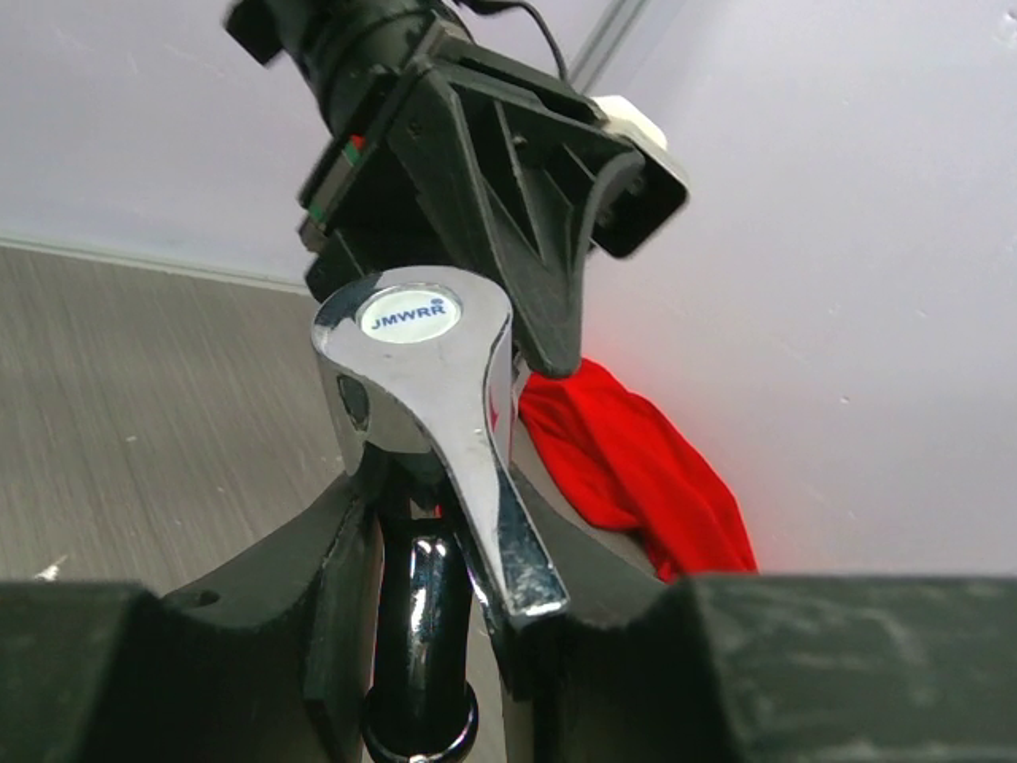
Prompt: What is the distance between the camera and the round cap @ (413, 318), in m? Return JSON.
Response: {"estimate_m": 0.103}

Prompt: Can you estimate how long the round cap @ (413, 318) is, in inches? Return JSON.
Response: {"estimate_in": 0.6}

